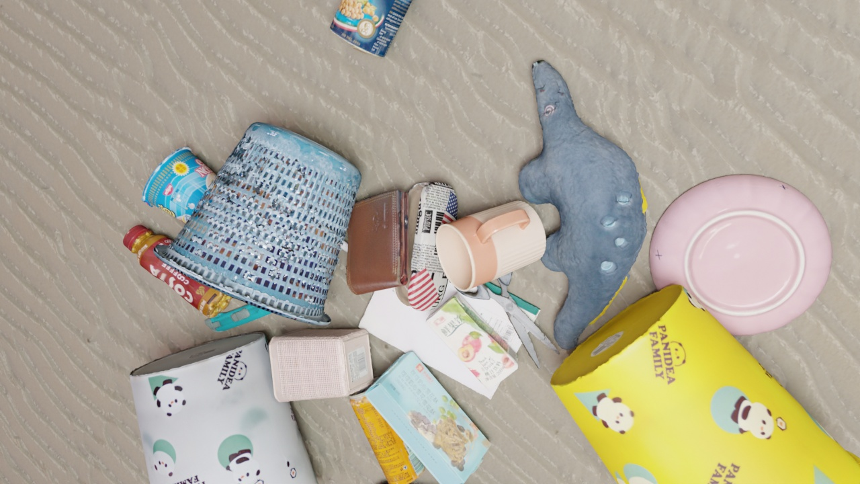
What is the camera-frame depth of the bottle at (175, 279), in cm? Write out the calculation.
Opposite edges: (131, 228), (219, 313)
Real size parallel to the image plane ~ 18.0 cm
Size in the image = sqrt((219 - 131)**2 + (313 - 228)**2) = 122 px
Focal length ~ 620 px
Depth = focal length * real size / size in the image = 620 * 18.0 / 122 = 91.5 cm
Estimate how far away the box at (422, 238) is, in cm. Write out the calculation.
Opposite edges: (435, 181), (420, 311)
Real size parallel to the image plane ~ 16.3 cm
Size in the image = sqrt((435 - 420)**2 + (311 - 181)**2) = 131 px
Depth = focal length * real size / size in the image = 620 * 16.3 / 131 = 77.1 cm
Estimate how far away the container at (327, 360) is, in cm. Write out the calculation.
Opposite edges: (270, 366), (372, 366)
Real size parallel to the image plane ~ 13.9 cm
Size in the image = 372 - 270 = 102 px
Depth = focal length * real size / size in the image = 620 * 13.9 / 102 = 84.5 cm
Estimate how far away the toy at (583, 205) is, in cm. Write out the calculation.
Opposite edges: (535, 60), (596, 318)
Real size parallel to the image plane ~ 30.9 cm
Size in the image = sqrt((596 - 535)**2 + (318 - 60)**2) = 265 px
Depth = focal length * real size / size in the image = 620 * 30.9 / 265 = 72.3 cm
